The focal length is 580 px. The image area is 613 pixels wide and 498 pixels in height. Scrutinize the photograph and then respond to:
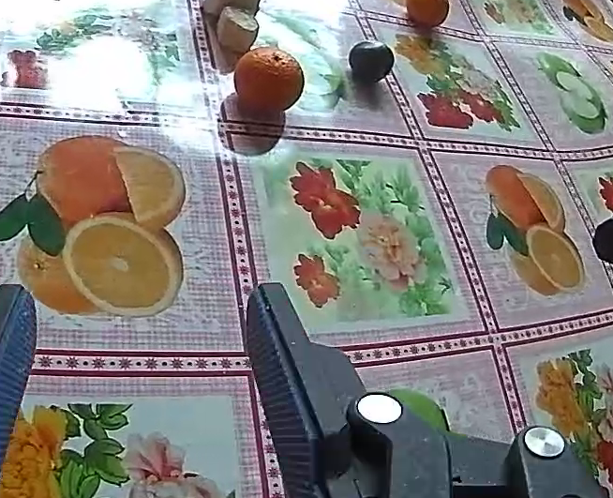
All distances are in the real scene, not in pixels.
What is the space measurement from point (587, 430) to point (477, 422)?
3.12 inches

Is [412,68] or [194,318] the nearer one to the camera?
[194,318]

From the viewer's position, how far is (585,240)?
349mm

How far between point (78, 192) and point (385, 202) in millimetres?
153

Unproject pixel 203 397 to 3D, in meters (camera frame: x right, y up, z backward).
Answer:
(-0.035, -0.055, -0.206)

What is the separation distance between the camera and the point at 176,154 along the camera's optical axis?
0.852 ft

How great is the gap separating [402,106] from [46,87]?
0.690 ft

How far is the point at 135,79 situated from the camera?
10.89 inches

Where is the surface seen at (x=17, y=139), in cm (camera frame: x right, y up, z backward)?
(-12.8, 4.7, -23.0)

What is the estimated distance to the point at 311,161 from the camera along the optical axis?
0.292 m

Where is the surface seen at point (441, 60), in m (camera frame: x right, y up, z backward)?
(0.104, 0.130, -0.399)

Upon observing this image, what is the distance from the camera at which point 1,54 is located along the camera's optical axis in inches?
9.92

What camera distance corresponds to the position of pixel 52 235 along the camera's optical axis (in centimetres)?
21.5

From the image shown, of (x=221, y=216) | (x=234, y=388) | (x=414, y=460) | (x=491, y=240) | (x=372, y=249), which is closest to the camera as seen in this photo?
(x=414, y=460)

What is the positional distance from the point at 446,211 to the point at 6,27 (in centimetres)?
26.1

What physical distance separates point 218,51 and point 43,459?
0.778 ft

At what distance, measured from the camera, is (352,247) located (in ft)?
0.893

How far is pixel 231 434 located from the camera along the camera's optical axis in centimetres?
20.3

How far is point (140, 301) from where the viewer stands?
216mm

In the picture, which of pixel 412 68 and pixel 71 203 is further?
pixel 412 68

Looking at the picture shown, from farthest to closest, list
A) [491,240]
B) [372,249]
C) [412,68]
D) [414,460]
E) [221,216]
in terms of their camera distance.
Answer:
[412,68]
[491,240]
[372,249]
[221,216]
[414,460]

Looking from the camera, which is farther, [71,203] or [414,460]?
[71,203]

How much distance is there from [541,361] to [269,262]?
154 mm
